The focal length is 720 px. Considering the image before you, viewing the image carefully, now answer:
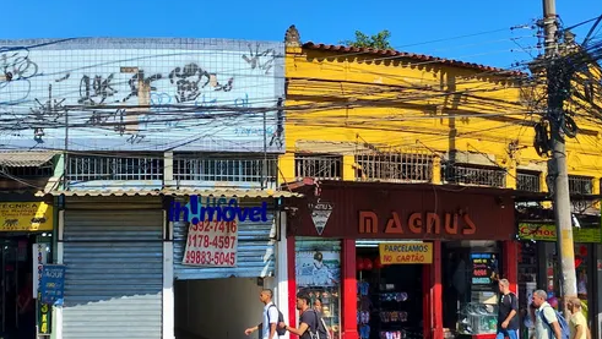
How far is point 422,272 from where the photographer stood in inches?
660

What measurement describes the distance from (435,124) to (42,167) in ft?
28.0

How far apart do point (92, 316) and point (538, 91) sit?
436 inches

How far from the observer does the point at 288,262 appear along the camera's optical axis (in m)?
14.7

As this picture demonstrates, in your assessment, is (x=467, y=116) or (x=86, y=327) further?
(x=467, y=116)

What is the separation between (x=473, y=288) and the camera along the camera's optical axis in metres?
17.2

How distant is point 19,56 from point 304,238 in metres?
6.91

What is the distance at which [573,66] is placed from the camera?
13106 millimetres

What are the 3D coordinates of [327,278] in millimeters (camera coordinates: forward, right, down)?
(15175, 552, 2280)

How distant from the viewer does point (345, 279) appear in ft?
49.7

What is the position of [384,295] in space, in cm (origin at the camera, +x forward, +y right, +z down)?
(1699, 191, 293)

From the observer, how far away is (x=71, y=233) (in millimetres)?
13930

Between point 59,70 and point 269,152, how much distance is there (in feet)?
15.0

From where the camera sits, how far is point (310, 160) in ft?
50.1

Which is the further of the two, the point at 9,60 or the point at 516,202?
the point at 516,202

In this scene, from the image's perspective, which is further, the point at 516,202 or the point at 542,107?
the point at 516,202

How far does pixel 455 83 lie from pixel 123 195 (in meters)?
7.87

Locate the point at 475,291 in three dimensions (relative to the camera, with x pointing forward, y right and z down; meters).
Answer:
(17.17, 3.99, 2.85)

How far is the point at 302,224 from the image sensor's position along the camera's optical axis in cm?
1478

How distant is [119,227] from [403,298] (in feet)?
23.0

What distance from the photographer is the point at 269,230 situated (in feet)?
48.4
